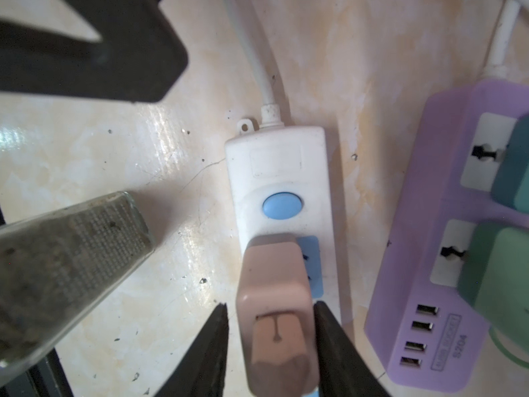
If the purple power strip @ (435,201) should be pushed toward the white power strip @ (277,160), do the fingers go on its left or right side in the camera image?
right
To push the round blue button @ (283,205) toward the purple power strip @ (435,201), which side of the round blue button @ (283,205) does my hand go on, left or right, from the camera's view?
left
